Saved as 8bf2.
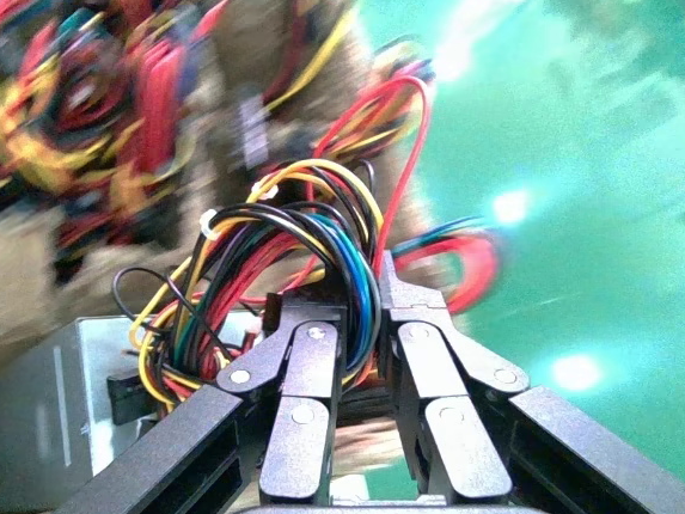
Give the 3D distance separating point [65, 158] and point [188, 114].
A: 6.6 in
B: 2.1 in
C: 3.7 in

B

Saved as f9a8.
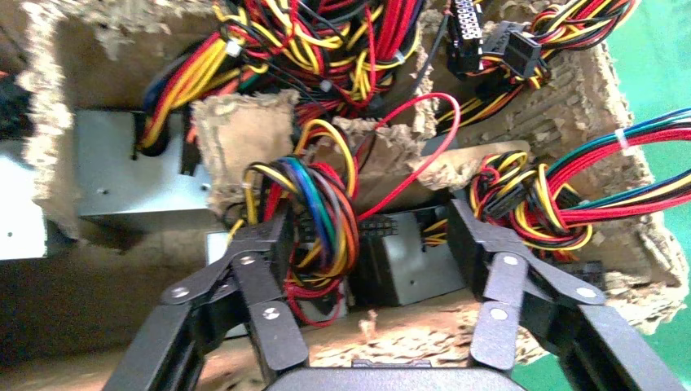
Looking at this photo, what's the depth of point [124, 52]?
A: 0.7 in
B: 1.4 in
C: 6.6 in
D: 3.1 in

C

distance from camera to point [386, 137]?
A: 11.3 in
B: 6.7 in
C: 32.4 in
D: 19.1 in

B

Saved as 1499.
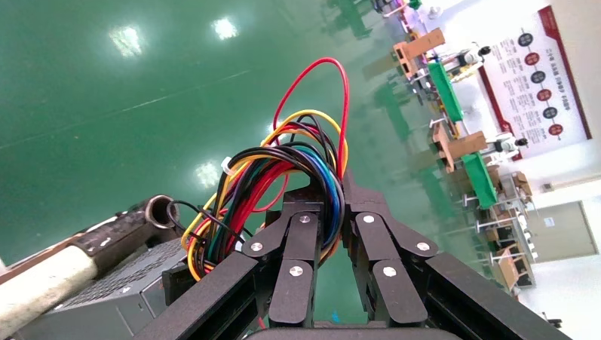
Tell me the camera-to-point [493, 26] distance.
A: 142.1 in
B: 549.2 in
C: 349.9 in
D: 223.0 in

D

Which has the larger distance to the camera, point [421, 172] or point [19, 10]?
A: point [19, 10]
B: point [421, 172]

B

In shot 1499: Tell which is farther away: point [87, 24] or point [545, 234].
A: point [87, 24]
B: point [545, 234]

B

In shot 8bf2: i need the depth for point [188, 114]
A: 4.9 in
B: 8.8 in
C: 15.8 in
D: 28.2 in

B

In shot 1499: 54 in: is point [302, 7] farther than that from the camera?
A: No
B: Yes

B

